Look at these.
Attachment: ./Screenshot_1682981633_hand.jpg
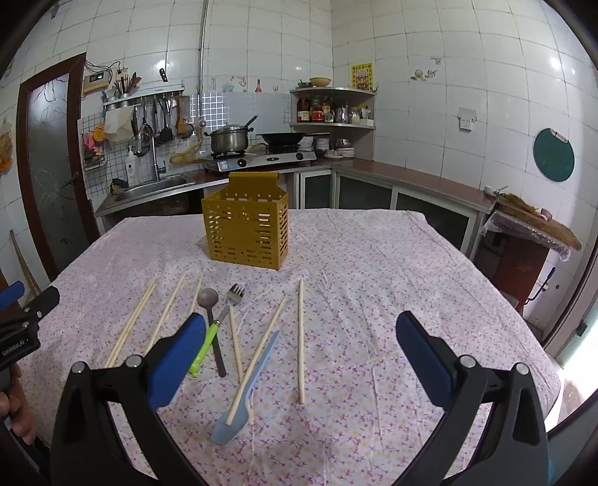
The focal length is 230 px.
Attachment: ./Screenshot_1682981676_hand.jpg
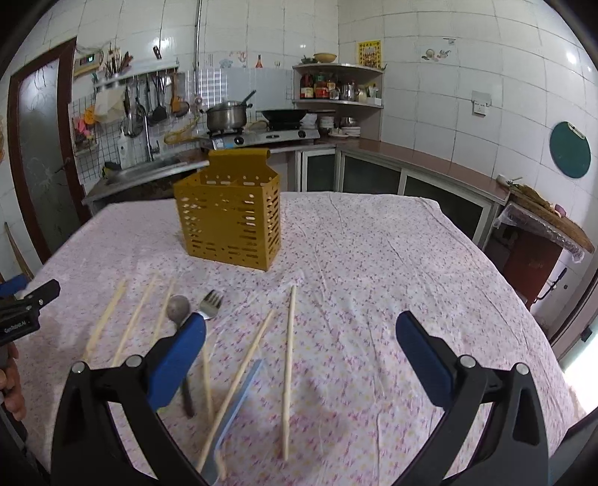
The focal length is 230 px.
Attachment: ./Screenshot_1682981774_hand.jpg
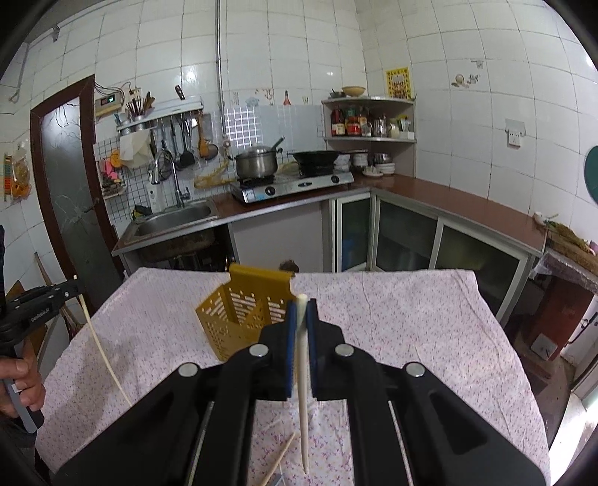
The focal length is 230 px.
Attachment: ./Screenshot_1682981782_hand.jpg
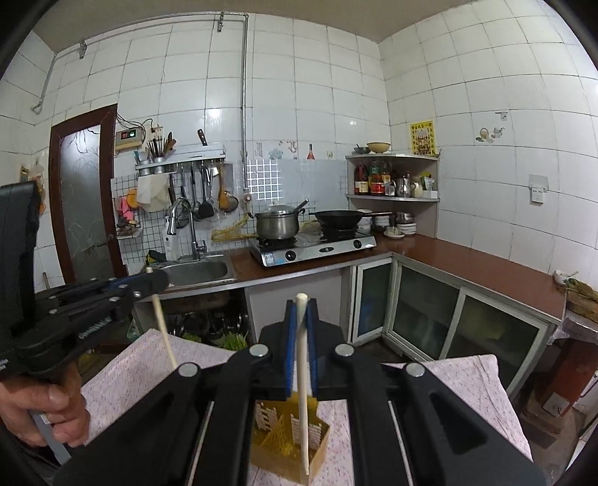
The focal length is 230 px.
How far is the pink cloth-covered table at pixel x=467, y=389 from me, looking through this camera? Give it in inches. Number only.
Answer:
13.7
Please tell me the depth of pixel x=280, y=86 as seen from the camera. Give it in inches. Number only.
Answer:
55.1
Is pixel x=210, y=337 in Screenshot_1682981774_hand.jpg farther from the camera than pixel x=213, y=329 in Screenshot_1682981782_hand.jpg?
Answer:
No
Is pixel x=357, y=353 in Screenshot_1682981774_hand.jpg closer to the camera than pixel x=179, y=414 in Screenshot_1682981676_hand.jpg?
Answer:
Yes
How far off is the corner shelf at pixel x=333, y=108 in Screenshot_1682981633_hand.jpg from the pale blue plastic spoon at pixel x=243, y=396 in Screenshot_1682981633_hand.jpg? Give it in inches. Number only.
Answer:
85.4
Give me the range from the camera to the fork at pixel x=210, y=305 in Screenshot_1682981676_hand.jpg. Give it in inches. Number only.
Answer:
11.1
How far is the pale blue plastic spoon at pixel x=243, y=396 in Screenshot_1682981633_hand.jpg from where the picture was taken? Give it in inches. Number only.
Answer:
8.1
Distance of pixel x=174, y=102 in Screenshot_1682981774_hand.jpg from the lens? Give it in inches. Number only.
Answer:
44.4
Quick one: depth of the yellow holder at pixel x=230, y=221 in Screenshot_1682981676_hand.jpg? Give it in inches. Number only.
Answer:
12.4
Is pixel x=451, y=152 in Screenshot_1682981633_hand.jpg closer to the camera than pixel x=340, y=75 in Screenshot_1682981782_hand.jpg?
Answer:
Yes
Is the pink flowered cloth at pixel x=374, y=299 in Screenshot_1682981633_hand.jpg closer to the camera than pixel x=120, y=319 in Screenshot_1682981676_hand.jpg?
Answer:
No
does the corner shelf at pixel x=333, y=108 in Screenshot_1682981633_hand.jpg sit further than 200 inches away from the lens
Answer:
No
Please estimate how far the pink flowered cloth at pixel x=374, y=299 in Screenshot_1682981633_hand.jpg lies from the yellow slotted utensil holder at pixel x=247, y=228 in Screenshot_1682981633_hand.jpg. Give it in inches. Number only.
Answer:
9.9
